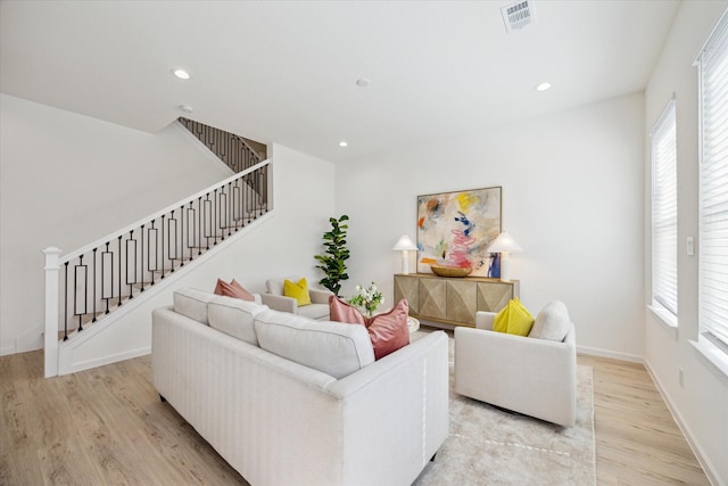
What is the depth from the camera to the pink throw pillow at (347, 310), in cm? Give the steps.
Edges: (329, 314), (365, 319)
Actual size across the line of sight ~ 20.7 cm
Size in pixels = sqrt((365 - 329)**2 + (319 - 314)**2) = 36 px
Focal length ~ 310 px
Distance = focal length * actual size / size in pixels = 310 * 20.7 / 36 = 178.2 cm
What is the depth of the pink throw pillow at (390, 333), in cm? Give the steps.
Edges: (366, 329), (408, 308)
Actual size across the line of sight ~ 25.0 cm
Size in pixels = sqrt((408 - 366)**2 + (329 - 308)**2) = 47 px
Distance = focal length * actual size / size in pixels = 310 * 25.0 / 47 = 164.9 cm
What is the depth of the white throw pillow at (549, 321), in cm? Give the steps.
Edges: (533, 324), (571, 324)
Actual size across the line of sight ~ 26.8 cm
Size in pixels = 571 - 533 = 38 px
Distance = focal length * actual size / size in pixels = 310 * 26.8 / 38 = 218.6 cm
